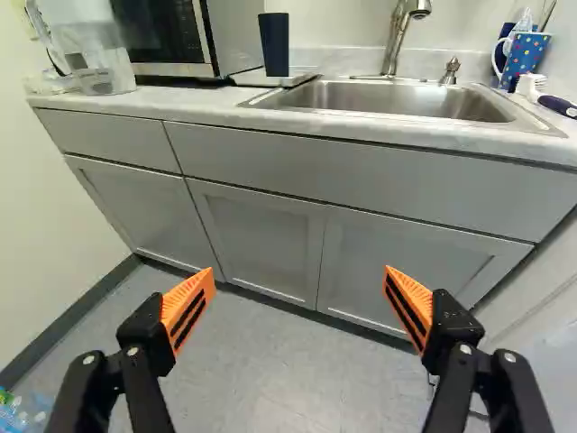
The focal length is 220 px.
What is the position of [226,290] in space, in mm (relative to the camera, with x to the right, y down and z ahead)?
(-345, 317, 1056)

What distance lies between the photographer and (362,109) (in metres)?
0.78

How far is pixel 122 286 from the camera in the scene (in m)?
1.07

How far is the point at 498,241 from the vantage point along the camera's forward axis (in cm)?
45.7

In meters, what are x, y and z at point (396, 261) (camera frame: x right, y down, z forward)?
(0.276, 0.100, 0.603)

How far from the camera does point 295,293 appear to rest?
0.90 metres

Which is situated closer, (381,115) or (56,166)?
(381,115)

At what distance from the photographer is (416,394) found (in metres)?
0.75

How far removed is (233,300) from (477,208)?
3.167 feet

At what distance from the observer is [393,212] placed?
504 millimetres

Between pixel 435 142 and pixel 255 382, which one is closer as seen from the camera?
pixel 435 142

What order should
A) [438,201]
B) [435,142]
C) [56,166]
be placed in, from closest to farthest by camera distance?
[435,142], [438,201], [56,166]

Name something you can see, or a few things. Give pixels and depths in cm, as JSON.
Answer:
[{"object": "tray", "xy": [248, 79], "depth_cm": 67.1}, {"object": "sink", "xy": [388, 96], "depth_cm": 73.1}]

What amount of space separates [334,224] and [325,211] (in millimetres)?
49

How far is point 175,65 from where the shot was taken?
2.066 ft

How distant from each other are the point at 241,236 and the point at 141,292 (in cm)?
68.5

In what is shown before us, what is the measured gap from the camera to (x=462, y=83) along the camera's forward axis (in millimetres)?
695

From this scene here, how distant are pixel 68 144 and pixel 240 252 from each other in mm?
703
